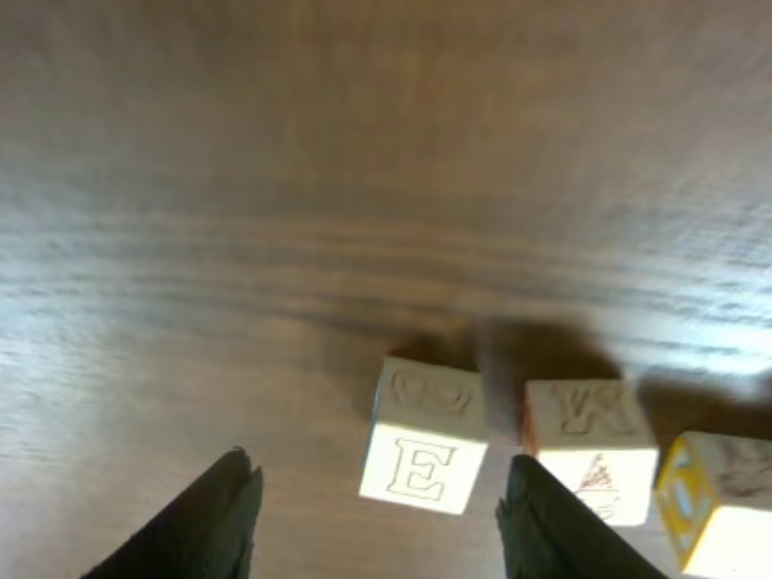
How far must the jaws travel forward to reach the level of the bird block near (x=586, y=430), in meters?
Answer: Around 0.057 m
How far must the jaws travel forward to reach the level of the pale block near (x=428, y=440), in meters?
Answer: Around 0.053 m
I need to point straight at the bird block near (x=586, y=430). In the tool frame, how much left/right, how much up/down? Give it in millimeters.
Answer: Right 56 mm, then down 36 mm
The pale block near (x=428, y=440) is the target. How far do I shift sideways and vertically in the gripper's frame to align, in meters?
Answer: Right 0.014 m, then down 0.036 m
